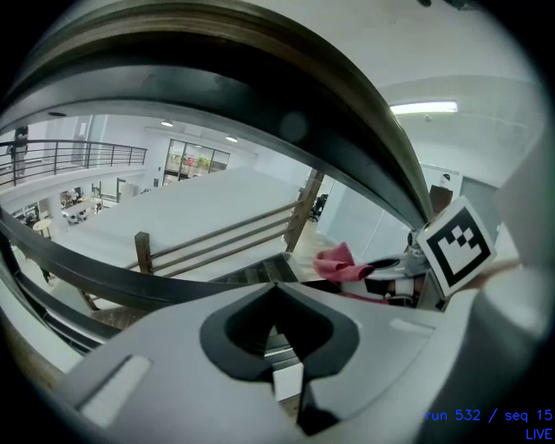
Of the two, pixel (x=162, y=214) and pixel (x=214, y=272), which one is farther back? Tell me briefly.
pixel (x=214, y=272)
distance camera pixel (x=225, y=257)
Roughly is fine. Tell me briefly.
About 1.5m.
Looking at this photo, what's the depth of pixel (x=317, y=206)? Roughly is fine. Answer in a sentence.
I'd estimate 4.2m.
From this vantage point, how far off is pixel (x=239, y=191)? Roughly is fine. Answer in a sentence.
Pixel (x=239, y=191) sits about 1.3m away.
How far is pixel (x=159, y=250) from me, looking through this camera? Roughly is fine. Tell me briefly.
1.2m from the camera.
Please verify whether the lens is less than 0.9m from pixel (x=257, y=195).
No.
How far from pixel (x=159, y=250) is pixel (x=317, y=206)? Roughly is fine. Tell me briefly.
Somewhere around 4.2m.
